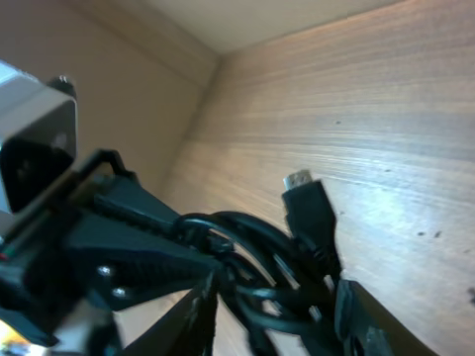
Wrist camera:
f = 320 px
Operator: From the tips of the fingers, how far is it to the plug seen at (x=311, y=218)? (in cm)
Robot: 4.3
